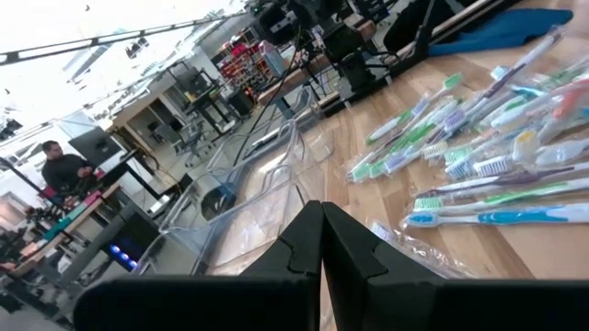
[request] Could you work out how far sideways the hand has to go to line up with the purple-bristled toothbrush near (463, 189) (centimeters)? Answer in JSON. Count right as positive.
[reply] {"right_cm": 15.8}
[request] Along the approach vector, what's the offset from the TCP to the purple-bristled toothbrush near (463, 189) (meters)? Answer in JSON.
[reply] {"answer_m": 0.178}
